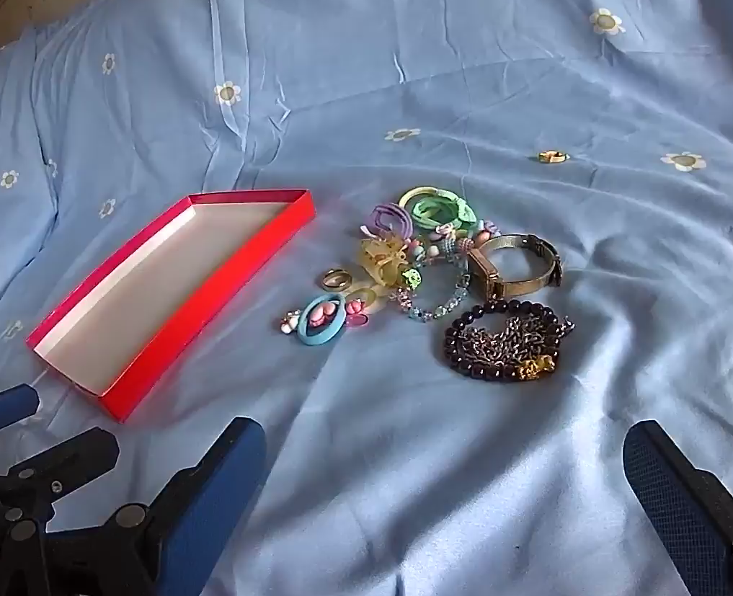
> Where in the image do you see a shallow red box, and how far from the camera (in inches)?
(231, 277), 14.3 inches
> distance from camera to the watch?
The depth of the watch is 11.1 inches.
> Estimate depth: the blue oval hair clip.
From where the picture was taken, the blue oval hair clip is about 11.3 inches away.
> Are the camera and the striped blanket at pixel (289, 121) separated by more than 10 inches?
The camera can't see the striped blanket from here.
